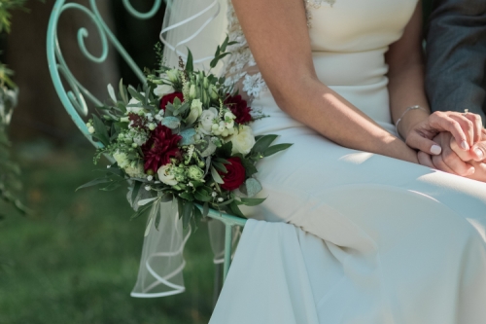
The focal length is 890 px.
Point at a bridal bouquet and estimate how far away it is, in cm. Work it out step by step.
Pixel: (181, 142)
Endpoints: (93, 115), (286, 148)
Size in pixels = sqrt((286 - 93)^2 + (148 - 115)^2) = 196 px
True size: about 30.8 cm
Distance = focal length * true size / size in pixels = 890 * 30.8 / 196 = 139.9 cm
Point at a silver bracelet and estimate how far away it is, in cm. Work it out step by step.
Pixel: (404, 114)
Endpoints: (395, 130), (417, 105)
Size in pixels = sqrt((417 - 395)^2 + (130 - 105)^2) = 33 px
True size: about 6.1 cm
Distance = focal length * true size / size in pixels = 890 * 6.1 / 33 = 164.5 cm
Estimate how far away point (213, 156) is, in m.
1.418
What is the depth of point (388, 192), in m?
1.324
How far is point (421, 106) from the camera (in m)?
1.634
